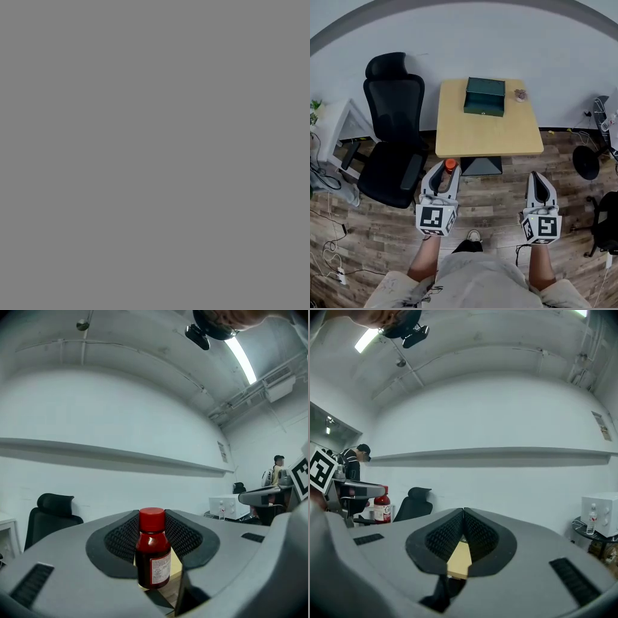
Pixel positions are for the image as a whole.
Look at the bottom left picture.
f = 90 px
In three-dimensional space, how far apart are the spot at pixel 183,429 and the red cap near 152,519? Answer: 150.0 centimetres
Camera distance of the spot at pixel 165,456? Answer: 100.9 centimetres
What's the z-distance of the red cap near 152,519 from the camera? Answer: 9.7 centimetres
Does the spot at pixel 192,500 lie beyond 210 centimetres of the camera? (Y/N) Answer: N
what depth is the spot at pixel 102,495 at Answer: 73.4 centimetres
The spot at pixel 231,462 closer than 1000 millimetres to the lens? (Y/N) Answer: N
